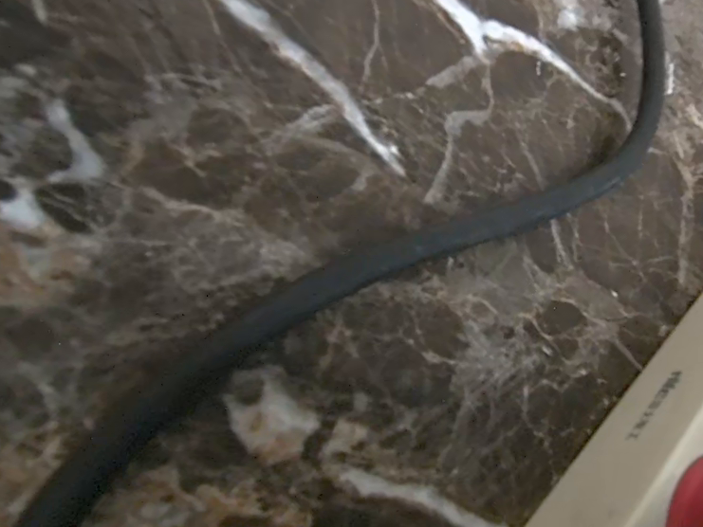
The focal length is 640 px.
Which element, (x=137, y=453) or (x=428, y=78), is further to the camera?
(x=428, y=78)

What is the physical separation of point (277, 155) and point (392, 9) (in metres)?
0.048

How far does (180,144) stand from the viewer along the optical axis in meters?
0.124

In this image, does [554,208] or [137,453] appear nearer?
[137,453]

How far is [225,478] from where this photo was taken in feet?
0.374

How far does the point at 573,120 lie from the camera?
169mm

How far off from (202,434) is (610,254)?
0.109 meters

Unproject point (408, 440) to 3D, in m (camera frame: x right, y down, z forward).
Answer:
(0.012, 0.033, 0.128)

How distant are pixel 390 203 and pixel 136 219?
4.8 cm

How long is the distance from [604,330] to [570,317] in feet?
0.040

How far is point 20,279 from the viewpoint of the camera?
4.32 inches

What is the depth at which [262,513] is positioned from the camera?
11.5 centimetres

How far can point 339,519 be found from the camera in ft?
0.391

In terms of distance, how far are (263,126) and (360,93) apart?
0.92 inches

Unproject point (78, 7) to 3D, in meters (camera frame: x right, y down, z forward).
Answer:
(-0.044, -0.041, 0.123)

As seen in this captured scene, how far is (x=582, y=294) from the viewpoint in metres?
0.156

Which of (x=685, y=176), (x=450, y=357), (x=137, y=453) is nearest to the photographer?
(x=137, y=453)

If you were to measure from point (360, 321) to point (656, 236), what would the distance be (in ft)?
0.323

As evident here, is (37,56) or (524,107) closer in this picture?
(37,56)

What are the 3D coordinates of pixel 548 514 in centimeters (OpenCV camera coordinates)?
(4.0, 4.8, 12.5)

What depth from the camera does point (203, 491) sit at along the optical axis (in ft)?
0.368

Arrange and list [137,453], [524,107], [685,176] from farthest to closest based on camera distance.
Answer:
[685,176], [524,107], [137,453]

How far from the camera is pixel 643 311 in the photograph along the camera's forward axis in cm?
16.4
